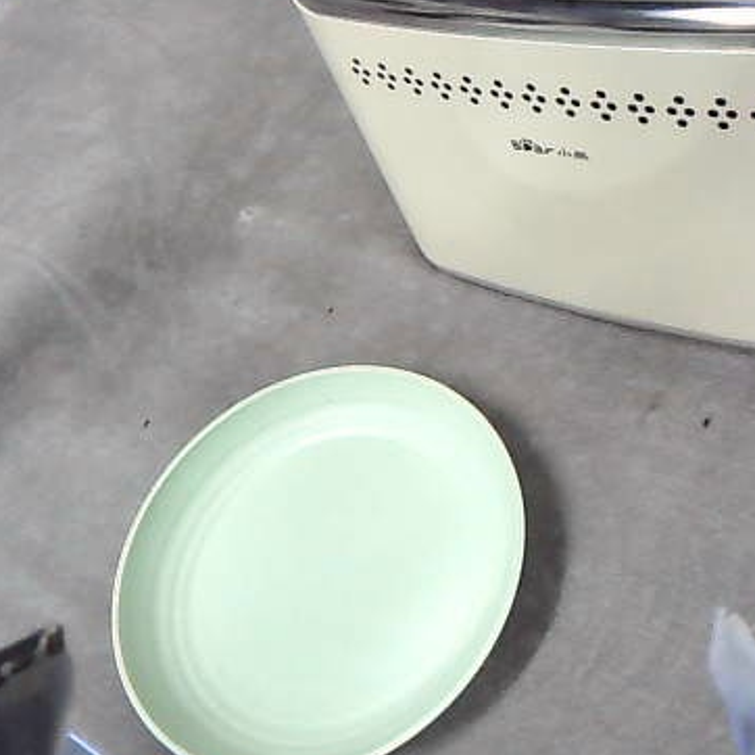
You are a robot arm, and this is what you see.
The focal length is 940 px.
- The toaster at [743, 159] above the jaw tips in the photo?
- Yep
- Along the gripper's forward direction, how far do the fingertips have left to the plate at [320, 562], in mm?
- 278 millimeters
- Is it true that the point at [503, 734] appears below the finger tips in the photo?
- Yep
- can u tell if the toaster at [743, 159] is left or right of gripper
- Right
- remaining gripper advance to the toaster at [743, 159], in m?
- 0.21 meters
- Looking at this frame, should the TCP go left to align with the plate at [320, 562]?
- Yep
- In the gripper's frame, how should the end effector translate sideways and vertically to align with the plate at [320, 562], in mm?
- Left 39 millimeters; down 126 millimeters
